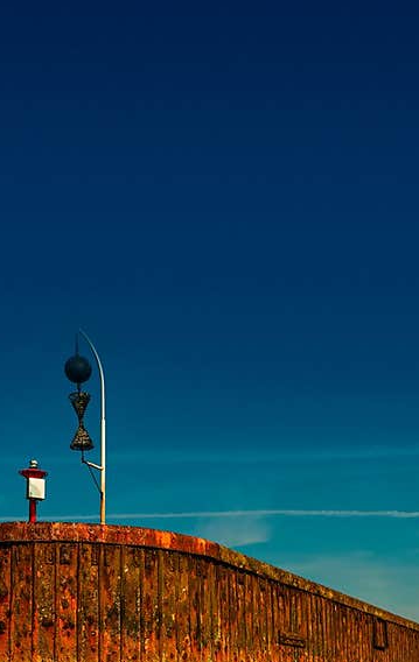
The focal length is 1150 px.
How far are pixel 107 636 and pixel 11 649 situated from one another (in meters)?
1.51

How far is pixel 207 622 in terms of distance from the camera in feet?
69.3

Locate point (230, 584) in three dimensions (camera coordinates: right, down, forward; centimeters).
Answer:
(39, 482, 2257)

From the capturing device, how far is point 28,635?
60.8 feet

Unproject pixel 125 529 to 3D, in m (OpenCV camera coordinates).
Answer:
(-1.37, 3.25, 19.21)

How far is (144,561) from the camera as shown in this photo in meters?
19.5

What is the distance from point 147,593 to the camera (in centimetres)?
1954

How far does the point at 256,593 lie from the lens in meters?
24.3

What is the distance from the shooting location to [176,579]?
66.4ft

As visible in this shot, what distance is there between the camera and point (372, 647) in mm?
36748

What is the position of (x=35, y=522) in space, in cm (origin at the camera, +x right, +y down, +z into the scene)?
(-279, 309, 1891)

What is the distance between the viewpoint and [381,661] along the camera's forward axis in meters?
37.9

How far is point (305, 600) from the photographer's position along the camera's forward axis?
29.0m
